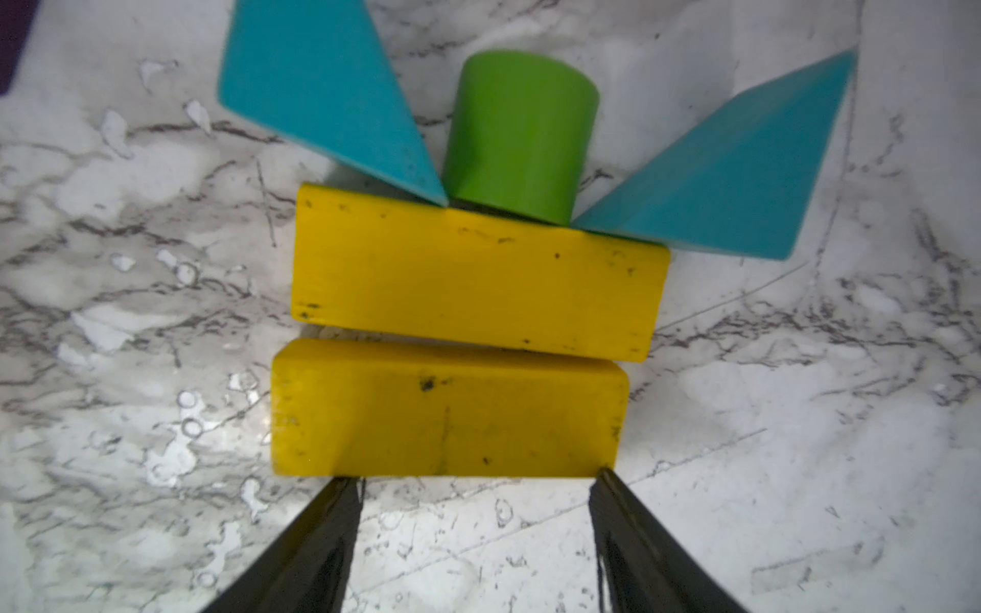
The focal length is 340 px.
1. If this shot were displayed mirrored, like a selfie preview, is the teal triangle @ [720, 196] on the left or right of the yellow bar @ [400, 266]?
left
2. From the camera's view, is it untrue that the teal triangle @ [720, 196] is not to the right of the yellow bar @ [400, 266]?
yes
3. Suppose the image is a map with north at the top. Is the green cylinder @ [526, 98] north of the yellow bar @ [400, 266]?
yes
